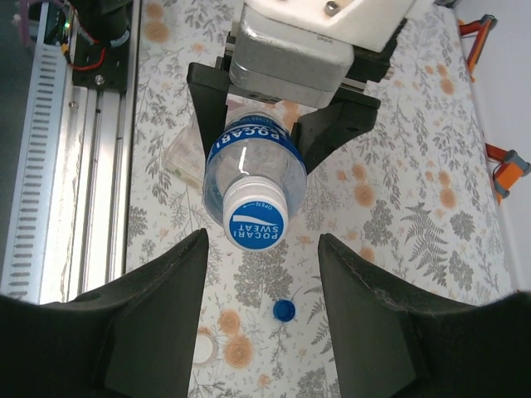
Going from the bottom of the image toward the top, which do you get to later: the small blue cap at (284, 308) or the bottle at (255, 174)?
the bottle
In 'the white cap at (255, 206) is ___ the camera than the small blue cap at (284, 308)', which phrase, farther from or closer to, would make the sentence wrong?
farther from
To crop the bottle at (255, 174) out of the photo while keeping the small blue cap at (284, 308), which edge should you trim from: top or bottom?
top
